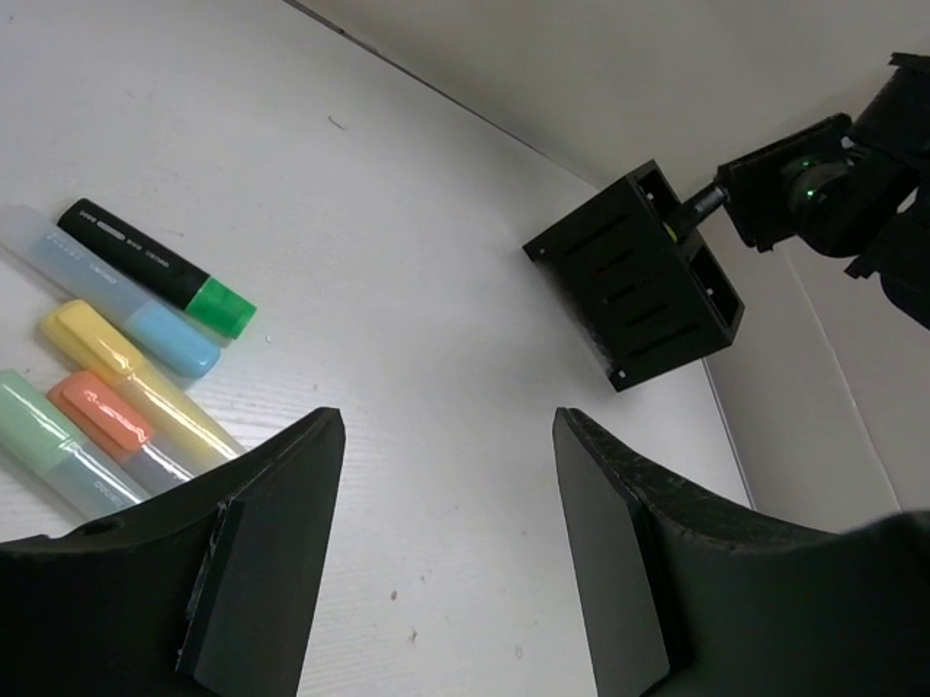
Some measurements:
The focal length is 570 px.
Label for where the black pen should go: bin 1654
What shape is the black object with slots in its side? It is a rectangular box shape with openings in the top.
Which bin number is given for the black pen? Bin 1654
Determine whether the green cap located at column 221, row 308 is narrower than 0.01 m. No.
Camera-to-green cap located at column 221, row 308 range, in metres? Approximately 0.320 m.
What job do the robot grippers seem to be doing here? Putting markers into a holder
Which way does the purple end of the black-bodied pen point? The black-bodied pen's coloured end is green, not purple, and it points toward the lower right.
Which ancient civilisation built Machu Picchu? The Inca
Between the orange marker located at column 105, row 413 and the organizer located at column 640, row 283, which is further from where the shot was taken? Farther: the organizer
